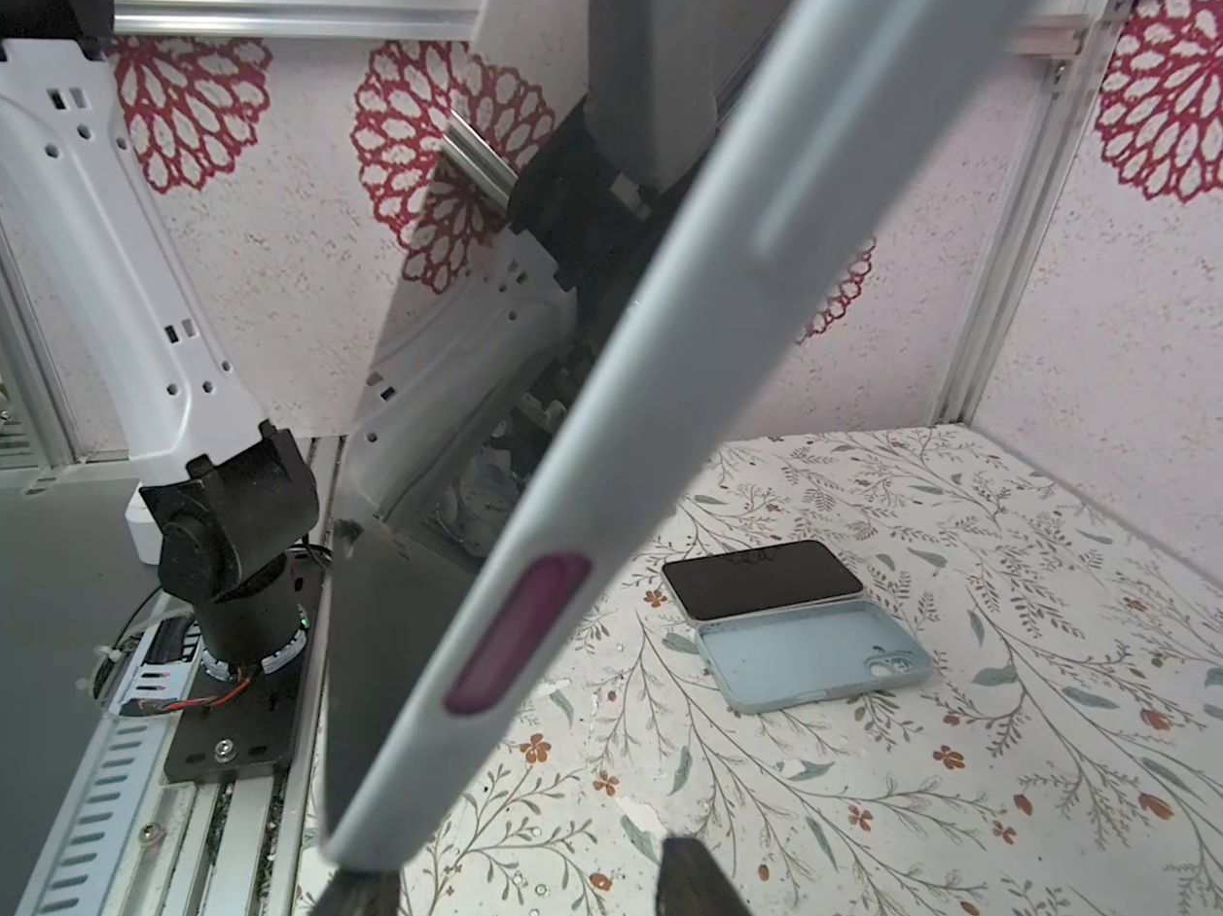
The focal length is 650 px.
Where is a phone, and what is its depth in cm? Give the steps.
Location: (792, 573)
Opposite edges: (674, 594), (845, 566)
Apparent size = sqrt((845 - 674)**2 + (594 - 566)**2) = 173 px
Real size ~ 14.6 cm
Depth = focal length * real size / apparent size = 650 * 14.6 / 173 = 54.9 cm
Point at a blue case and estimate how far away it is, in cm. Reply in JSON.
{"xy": [785, 657], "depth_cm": 46.0}
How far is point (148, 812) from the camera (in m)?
0.36
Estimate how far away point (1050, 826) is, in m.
0.36
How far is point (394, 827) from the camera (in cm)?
7.5
